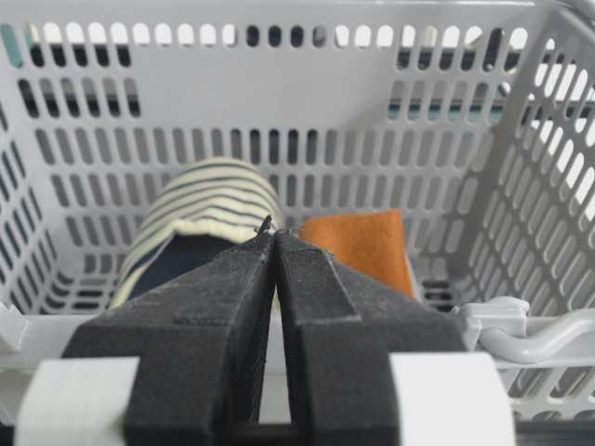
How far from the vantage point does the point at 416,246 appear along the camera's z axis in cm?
55.9

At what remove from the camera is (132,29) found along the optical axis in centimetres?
40.9

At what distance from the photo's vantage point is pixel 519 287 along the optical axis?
0.434m

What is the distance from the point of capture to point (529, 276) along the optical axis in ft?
1.365

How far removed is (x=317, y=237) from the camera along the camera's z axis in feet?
1.446

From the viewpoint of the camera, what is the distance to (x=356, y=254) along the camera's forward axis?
42.2cm

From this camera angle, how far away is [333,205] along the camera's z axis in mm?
522

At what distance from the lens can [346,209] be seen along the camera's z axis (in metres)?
0.526

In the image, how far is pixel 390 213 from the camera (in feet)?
1.440
